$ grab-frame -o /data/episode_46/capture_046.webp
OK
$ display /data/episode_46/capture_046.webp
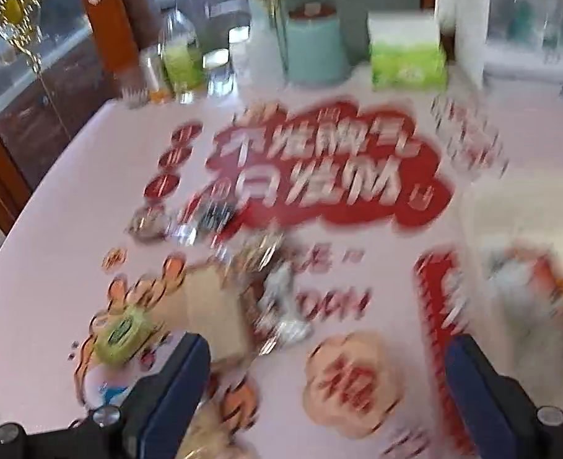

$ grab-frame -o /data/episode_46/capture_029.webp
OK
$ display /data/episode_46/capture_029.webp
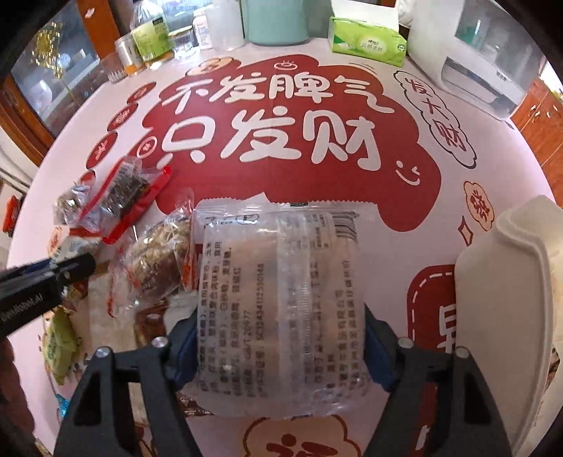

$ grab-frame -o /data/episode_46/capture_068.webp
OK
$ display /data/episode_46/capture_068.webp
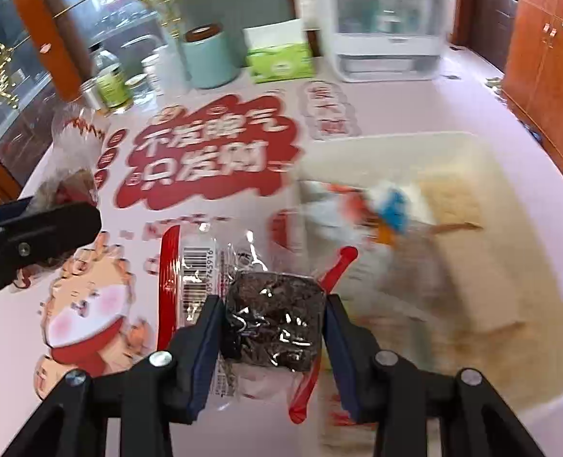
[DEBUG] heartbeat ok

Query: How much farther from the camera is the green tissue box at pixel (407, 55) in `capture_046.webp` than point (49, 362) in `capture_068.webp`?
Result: 28.0 centimetres
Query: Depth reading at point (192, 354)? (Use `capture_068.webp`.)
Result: about 7.7 centimetres
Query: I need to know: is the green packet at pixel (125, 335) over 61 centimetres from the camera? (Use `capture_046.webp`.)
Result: no
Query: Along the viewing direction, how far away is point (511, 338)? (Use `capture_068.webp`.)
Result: about 18.9 centimetres
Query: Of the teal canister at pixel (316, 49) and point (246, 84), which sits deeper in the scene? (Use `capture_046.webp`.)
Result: point (246, 84)
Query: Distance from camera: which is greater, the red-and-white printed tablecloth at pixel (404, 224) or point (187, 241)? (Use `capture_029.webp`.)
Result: the red-and-white printed tablecloth at pixel (404, 224)
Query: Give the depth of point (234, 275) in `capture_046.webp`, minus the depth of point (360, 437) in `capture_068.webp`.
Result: 16.8 centimetres
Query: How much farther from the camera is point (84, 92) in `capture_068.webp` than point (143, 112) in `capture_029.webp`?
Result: 35.4 centimetres
